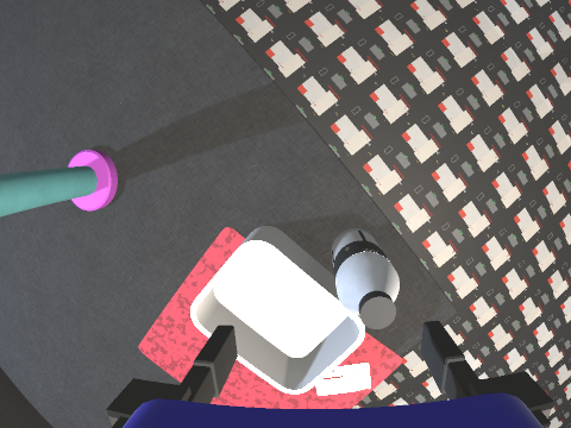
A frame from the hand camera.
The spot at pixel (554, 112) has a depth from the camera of 98.2 centimeters.
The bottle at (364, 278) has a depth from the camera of 30.0 centimeters.
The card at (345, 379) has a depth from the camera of 49.1 centimeters.
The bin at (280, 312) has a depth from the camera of 47.8 centimeters.
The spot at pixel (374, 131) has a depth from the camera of 106.8 centimeters.
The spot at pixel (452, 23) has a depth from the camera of 97.6 centimeters.
